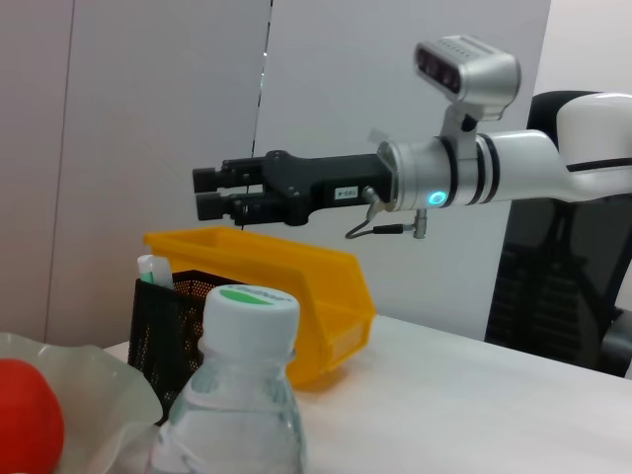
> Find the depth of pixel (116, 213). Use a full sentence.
The z-distance from the camera to pixel (116, 213) is 26.3 inches.
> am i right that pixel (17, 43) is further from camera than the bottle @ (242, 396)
Yes
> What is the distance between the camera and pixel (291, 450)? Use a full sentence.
In this image, the depth of pixel (291, 450) is roughly 7.9 inches.
